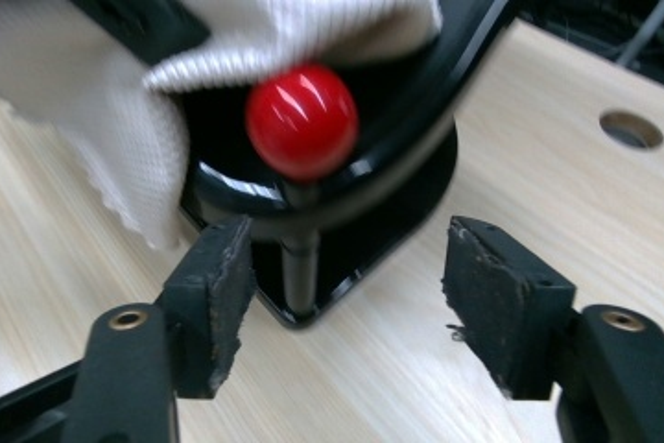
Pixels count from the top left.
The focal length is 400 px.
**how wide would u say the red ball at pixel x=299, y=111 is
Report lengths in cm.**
approximately 3.2 cm

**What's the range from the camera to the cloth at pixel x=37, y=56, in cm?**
approximately 14.3 cm

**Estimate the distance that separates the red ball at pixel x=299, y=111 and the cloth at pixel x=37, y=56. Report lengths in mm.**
approximately 106 mm

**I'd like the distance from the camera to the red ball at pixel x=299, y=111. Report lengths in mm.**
approximately 110 mm

